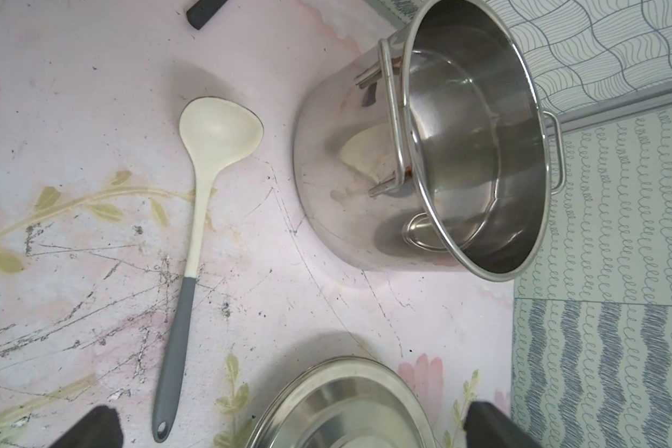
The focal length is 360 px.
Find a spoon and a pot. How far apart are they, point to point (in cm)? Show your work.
Spoon: at (221, 129), depth ~ 34.9 cm
Pot: at (426, 116), depth ~ 52.2 cm
Difference in the image plane ~ 26.8 cm
Depth difference = 52.2 - 34.9 = 17.3 cm
Straight-line distance = sqrt(difference in the image plane**2 + depth difference**2) = sqrt(26.8**2 + 17.3**2) = 31.9 cm
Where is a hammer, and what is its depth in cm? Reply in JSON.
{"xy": [200, 13], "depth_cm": 36.5}
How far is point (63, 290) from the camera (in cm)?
28.6
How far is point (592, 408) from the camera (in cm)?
60.7
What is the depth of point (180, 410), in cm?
32.7
